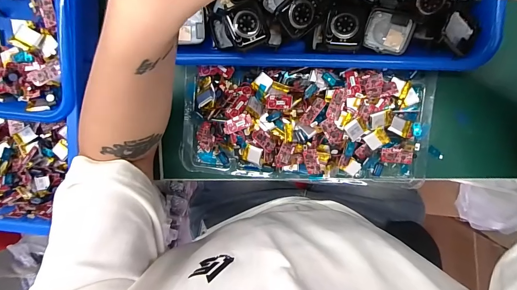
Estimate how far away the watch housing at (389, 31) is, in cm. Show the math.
Endpoints: (365, 25), (411, 39)
Physical span ≈ 4.4 cm
Span in pixels = √((411 − 365)² + (39 − 25)²) = 48 px
Focal length ≈ 310 px
Distance = focal length × physical span / span in pixels = 310 × 4.4 / 48 = 28.4 cm
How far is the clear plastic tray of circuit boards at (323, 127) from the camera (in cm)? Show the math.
Endpoints: (182, 117), (429, 130)
Physical span ≈ 25.9 cm
Span in pixels = √((429 − 182)² + (130 − 117)²) = 247 px
Distance = focal length × physical span / span in pixels = 310 × 25.9 / 247 = 32.5 cm
